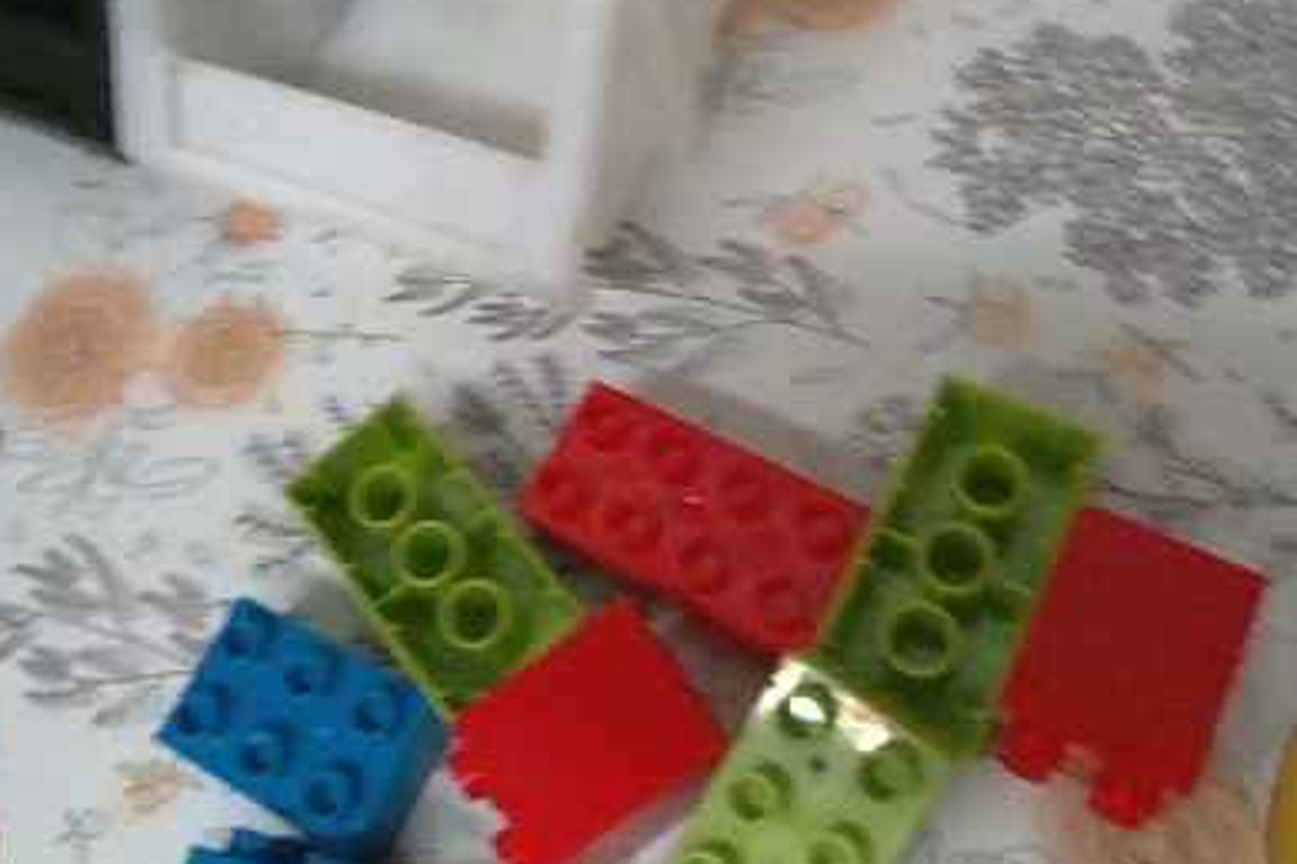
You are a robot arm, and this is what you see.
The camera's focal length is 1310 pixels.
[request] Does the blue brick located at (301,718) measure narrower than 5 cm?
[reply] yes
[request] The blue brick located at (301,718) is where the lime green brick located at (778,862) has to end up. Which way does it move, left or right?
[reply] left
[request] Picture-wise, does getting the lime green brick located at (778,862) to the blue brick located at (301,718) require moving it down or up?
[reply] up
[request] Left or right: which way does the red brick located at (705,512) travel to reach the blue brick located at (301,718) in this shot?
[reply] left
